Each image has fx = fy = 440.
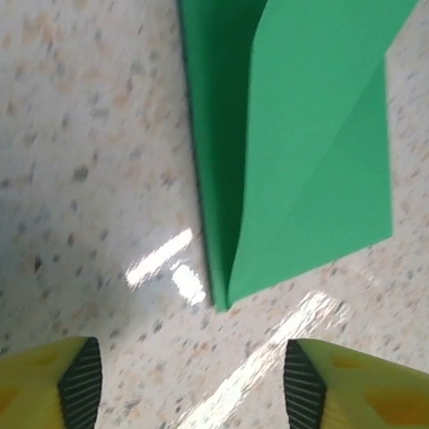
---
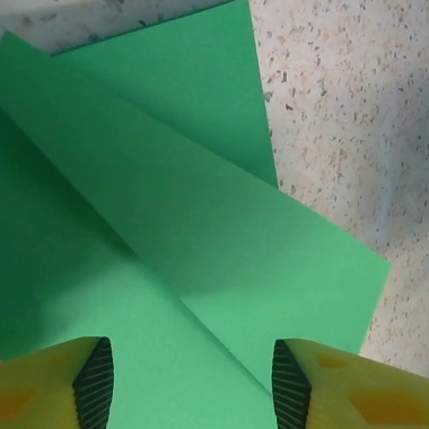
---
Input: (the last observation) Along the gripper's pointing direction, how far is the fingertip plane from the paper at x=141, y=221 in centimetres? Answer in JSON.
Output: {"answer_cm": 2}
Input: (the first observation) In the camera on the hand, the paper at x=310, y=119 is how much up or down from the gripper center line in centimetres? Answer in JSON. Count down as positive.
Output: {"down_cm": -4}
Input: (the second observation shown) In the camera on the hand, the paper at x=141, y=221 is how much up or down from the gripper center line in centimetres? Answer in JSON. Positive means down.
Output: {"down_cm": -2}
